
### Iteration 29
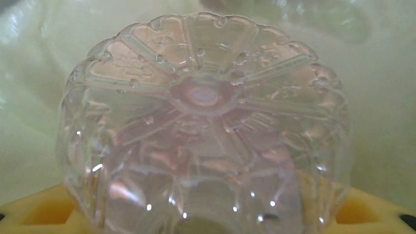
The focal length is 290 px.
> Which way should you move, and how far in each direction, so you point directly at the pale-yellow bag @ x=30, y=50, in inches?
left 3.5; up 0.8

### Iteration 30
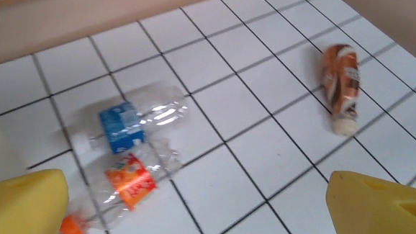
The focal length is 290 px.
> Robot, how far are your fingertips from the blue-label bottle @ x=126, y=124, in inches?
11.3
